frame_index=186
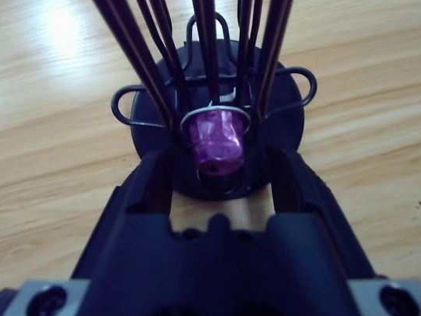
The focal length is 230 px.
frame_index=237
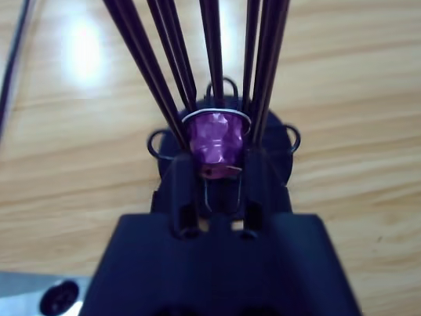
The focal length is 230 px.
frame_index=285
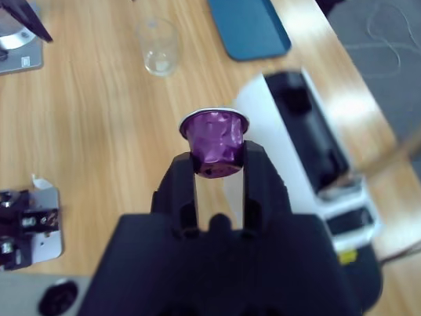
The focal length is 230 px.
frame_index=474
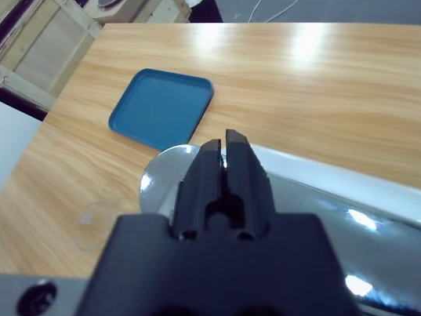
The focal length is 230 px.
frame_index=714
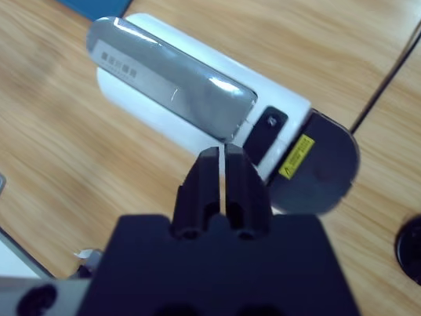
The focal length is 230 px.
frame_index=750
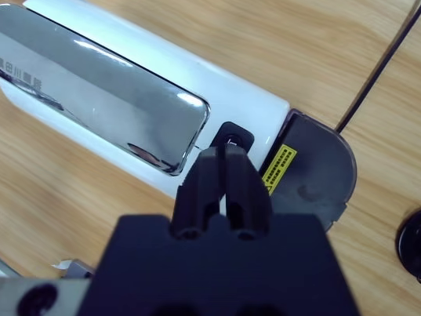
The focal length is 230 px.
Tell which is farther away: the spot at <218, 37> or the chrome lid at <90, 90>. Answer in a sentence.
The spot at <218, 37> is farther.
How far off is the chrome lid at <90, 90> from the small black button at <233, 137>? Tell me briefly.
Somewhere around 0.09 meters.
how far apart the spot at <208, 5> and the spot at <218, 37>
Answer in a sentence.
It comes to 0.05 meters.
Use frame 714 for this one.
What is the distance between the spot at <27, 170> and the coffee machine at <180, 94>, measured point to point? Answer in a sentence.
I get 0.48 meters.
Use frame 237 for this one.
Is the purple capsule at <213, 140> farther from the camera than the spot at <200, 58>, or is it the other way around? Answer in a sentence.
The spot at <200, 58> is further away.
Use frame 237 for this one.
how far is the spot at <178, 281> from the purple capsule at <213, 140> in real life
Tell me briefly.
Roughly 0.07 meters in a straight line.
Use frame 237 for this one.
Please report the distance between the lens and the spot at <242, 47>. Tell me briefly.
0.24 meters, roughly.
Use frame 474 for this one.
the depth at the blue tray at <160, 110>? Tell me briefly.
Maybe 0.48 meters.
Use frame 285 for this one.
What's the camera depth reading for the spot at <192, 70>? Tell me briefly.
Depth: 0.52 meters.
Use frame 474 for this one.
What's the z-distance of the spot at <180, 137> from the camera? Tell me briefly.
0.43 meters.
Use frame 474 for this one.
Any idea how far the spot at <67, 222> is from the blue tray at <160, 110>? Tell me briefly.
Roughly 0.29 meters.
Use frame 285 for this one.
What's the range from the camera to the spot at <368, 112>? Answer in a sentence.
That's 0.53 meters.
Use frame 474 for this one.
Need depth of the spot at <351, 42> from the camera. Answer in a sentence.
It's about 0.35 meters away.
